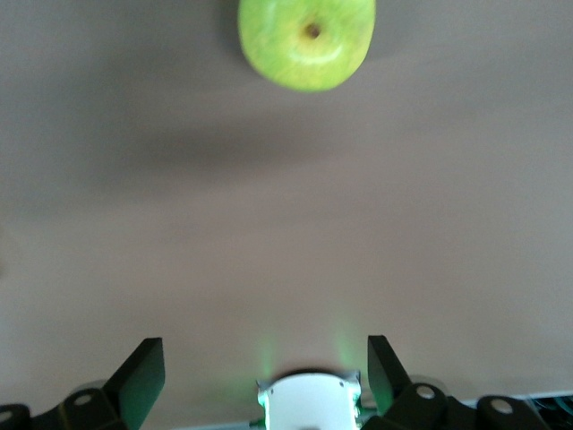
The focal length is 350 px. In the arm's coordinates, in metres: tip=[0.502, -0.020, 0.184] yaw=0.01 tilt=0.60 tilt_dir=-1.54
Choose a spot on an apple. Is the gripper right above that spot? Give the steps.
Apple: pixel (306, 37)
Where the gripper would land: (270, 146)
Gap right in the picture ≈ 0.025 m
Gap up in the picture ≈ 0.103 m
Picture right, in the arm's axes = (cos(yaw), sin(yaw)) = (cos(0.01), sin(0.01)) = (1.000, 0.010)
Picture up, in the arm's axes = (-sin(yaw), cos(yaw)) = (-0.010, 1.000)
Move = gap right × picture right + gap up × picture up = 0.025 × (1.000, 0.010) + 0.103 × (-0.010, 1.000) = (0.024, 0.103) m
Goal = tip + move = (0.502, -0.020) + (0.024, 0.103) = (0.526, 0.083) m
Distance to move = √(0.024² + 0.103²) = 0.106 m
Lined up (within 0.02 m)? 0.106 ≥ 0.02, so no
